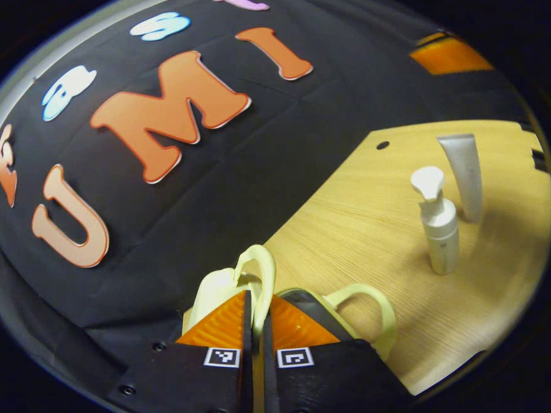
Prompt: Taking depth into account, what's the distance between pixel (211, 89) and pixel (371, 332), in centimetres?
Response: 73.7 cm

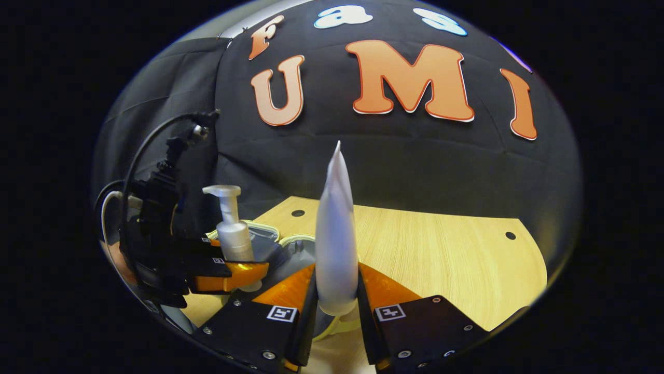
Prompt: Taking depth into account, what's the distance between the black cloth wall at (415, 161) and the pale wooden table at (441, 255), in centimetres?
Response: 32.5 cm

